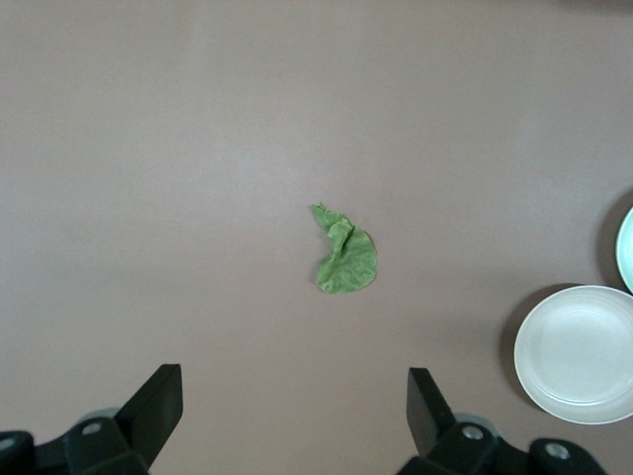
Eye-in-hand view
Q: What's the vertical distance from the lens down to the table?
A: Roughly 59.4 centimeters.
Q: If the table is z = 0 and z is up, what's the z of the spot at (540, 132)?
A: Roughly 0.0 centimeters.
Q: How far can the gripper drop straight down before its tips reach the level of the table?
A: Roughly 43.6 centimeters.
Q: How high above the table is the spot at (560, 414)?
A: Roughly 2.3 centimeters.
